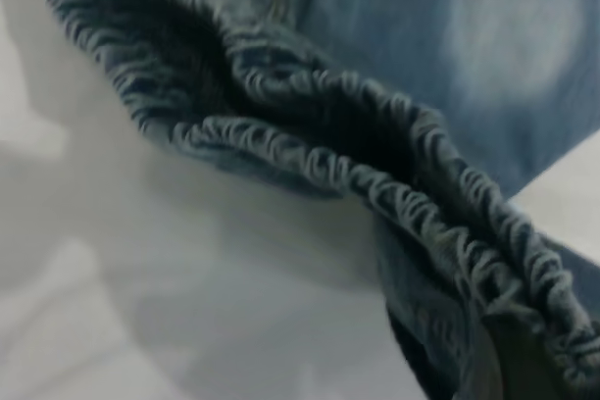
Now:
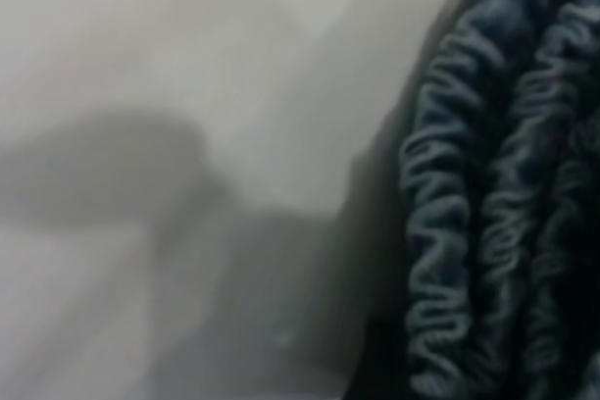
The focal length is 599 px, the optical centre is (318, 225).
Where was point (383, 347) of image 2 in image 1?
on the gripper
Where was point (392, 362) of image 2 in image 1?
on the gripper
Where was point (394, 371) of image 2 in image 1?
on the gripper
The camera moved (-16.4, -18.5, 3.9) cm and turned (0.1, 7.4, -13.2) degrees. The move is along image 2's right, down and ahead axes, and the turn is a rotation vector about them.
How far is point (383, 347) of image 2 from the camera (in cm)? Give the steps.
Same point in image 1: it moves with the camera, so can't triangulate
Depth by eye ≈ 10.9 cm
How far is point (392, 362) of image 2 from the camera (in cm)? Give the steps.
Same point in image 1: it moves with the camera, so can't triangulate
Depth by eye ≈ 10.4 cm
